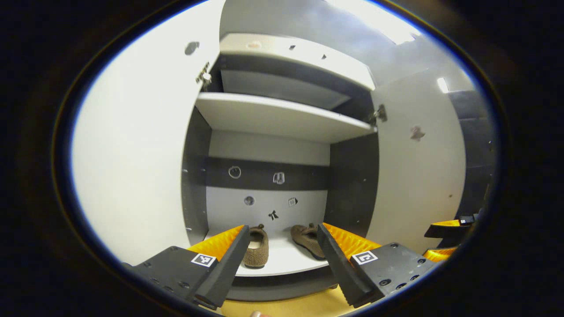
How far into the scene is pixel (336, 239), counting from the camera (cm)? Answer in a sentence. The depth of pixel (336, 239) is 10.2cm.
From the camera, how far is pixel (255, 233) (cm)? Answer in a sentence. From the viewpoint of this photo, pixel (255, 233) is 40.3cm away.
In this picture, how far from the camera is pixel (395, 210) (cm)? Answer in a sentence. The distance between the lens and pixel (395, 210) is 25.1cm.
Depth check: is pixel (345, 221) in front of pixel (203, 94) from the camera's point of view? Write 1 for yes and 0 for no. 0
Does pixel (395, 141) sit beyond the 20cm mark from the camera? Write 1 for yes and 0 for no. 1
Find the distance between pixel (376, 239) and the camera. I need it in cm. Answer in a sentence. The camera is separated from pixel (376, 239) by 27.4cm.
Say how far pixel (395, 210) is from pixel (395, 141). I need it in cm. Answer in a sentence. Measured in 3D, the distance from pixel (395, 210) to pixel (395, 141) is 20.6cm.
